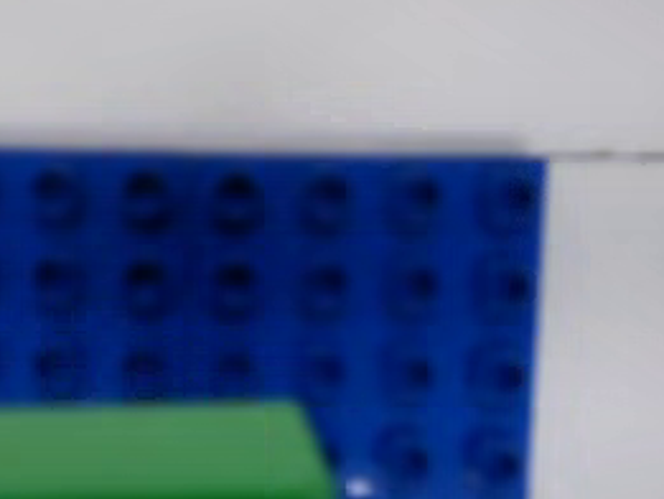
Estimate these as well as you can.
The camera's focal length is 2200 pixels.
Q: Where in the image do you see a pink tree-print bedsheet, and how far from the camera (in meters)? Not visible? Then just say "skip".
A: skip
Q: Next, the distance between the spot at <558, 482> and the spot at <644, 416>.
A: 0.018 meters
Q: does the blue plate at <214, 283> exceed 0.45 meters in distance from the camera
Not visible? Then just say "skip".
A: No
